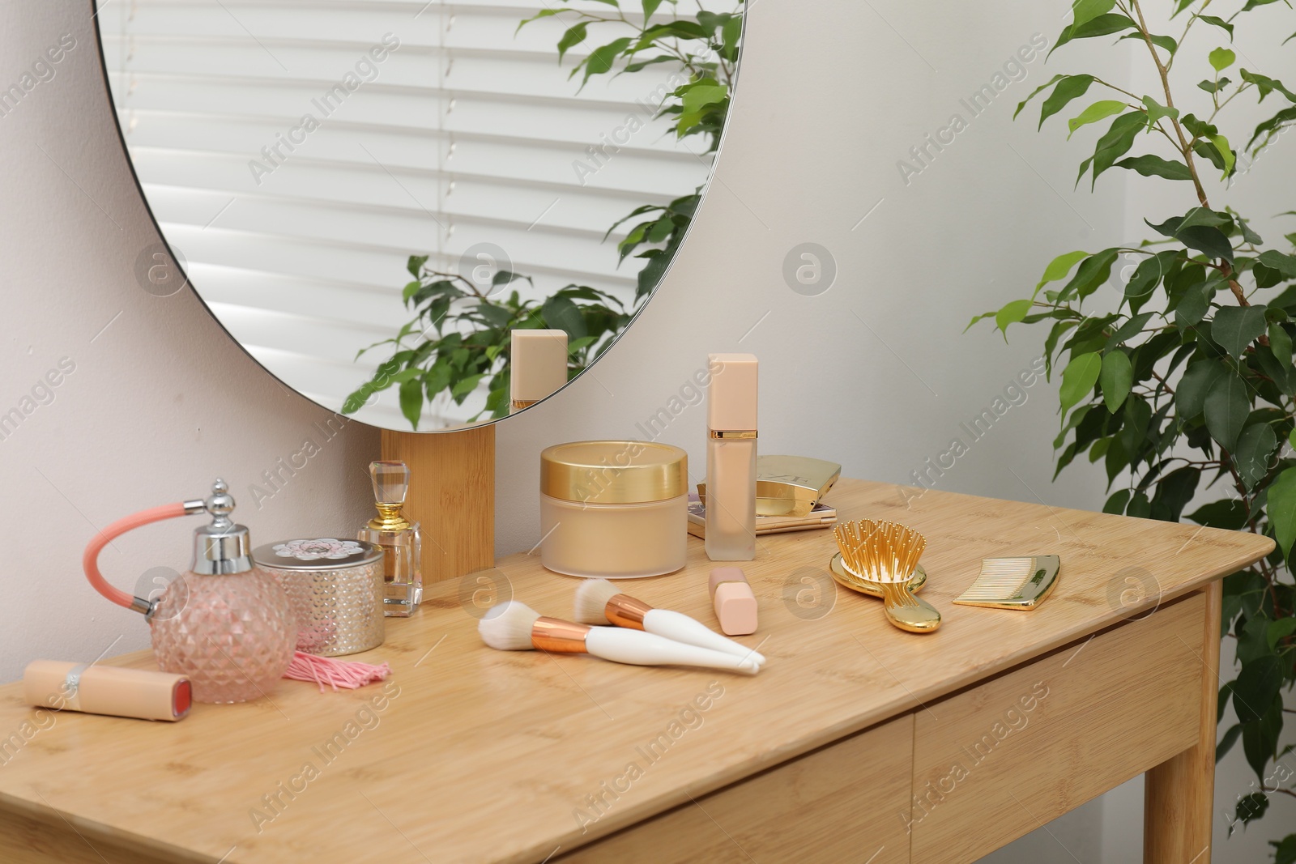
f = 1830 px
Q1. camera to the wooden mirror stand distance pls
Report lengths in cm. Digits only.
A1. 109.7

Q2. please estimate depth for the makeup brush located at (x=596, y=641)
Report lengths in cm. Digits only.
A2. 93.8

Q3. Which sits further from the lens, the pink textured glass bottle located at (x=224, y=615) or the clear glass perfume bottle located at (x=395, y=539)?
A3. clear glass perfume bottle

